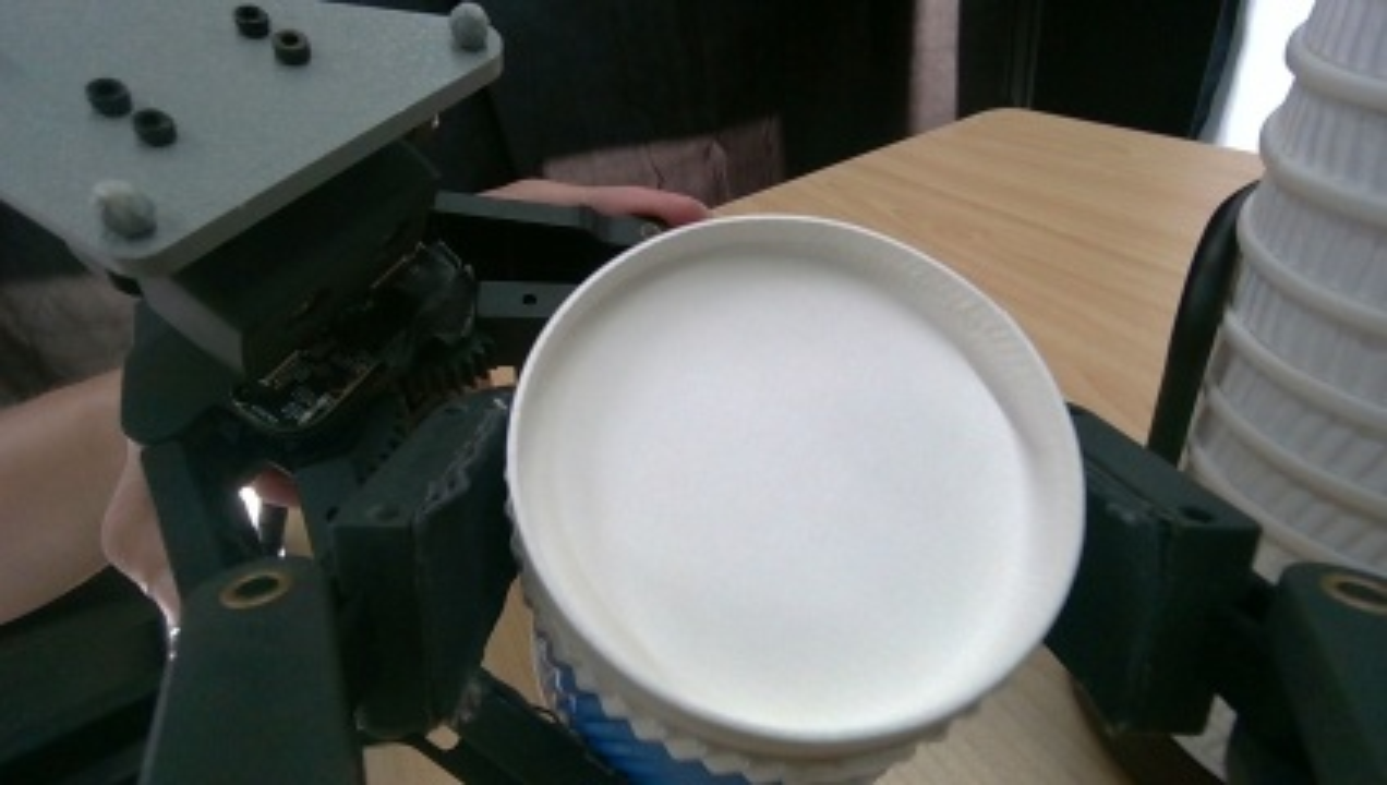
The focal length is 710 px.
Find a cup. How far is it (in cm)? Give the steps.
Position in the image: (786, 492)
Opposite edges: (511, 500), (1084, 500)
Apparent span = 1084 − 511 = 573 px
Physical span ≈ 6.0 cm
Distance = focal length × physical span / apparent span = 710 × 6.0 / 573 = 7.4 cm
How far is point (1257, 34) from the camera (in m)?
1.121
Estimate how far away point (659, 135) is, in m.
1.271
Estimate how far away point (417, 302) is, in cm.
13.9
